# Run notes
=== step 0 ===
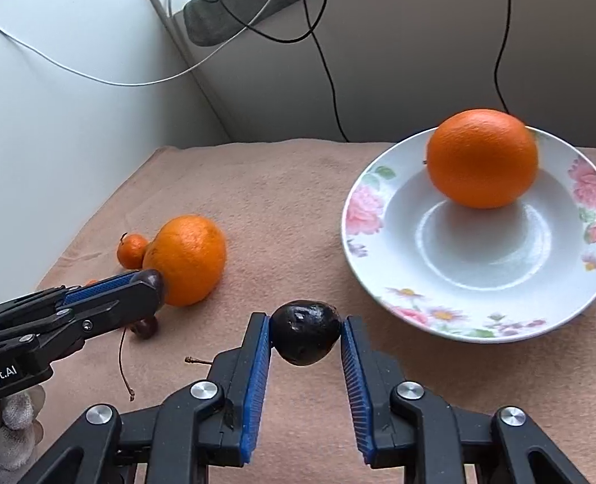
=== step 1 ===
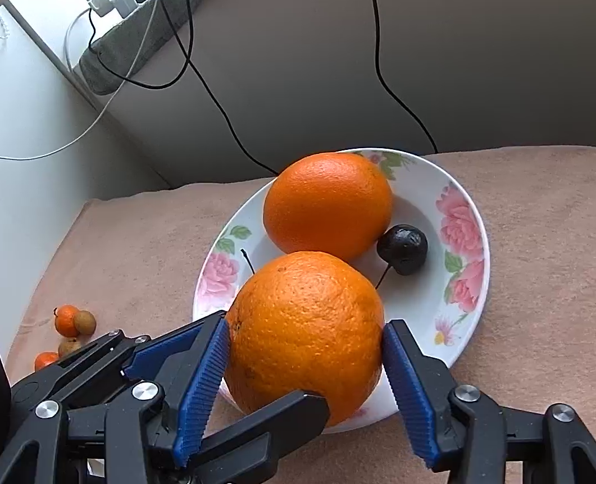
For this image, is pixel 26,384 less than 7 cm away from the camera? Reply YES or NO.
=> NO
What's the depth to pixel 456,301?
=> 14.8 cm
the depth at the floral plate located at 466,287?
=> 14.7 cm
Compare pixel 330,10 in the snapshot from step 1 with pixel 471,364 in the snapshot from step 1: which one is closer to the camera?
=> pixel 471,364 in the snapshot from step 1
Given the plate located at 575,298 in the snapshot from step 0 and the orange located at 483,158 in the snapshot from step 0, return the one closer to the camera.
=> the plate
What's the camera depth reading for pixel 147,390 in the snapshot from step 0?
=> 21.9 cm
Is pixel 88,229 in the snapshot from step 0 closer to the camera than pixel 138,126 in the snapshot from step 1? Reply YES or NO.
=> YES
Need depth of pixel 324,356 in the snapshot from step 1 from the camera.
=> 10.0 cm
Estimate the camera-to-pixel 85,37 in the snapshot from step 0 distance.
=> 37.0 cm
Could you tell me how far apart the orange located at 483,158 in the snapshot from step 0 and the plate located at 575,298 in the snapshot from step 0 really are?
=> 9.4 cm
